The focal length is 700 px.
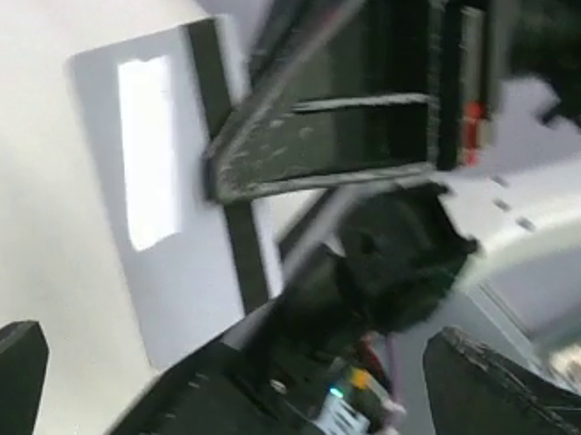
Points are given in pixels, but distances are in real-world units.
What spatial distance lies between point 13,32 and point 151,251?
1.374 ft

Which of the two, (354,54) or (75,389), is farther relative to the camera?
(75,389)

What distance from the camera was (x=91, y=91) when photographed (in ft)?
0.52

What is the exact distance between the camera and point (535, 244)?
477 millimetres

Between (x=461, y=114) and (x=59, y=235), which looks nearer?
(x=461, y=114)

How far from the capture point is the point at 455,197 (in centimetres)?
47.4

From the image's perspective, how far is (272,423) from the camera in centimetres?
47.0

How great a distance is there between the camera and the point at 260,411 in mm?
469

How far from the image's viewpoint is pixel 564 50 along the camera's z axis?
0.948 ft

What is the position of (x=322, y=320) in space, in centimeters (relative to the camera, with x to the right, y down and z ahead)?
(2.2, 7.5, 50.5)

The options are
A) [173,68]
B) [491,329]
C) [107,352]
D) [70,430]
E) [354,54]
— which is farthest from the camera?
[491,329]

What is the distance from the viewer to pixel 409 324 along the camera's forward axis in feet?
1.54

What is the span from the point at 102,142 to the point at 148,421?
0.947 ft

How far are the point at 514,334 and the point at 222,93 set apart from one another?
2.255ft

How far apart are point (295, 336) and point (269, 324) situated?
22 mm

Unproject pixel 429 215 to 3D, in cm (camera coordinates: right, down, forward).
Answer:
(9.0, -0.1, 46.6)

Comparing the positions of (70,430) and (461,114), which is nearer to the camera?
(461,114)

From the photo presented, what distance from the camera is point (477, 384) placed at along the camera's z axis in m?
0.12

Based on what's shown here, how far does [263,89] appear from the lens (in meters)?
0.19

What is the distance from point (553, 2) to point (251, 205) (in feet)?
0.49

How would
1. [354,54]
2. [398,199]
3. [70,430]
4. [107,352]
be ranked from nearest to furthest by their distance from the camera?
[354,54]
[70,430]
[107,352]
[398,199]

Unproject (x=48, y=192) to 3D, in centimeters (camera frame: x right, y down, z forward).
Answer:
(-16.3, -1.7, 45.6)

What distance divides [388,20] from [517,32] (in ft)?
0.21
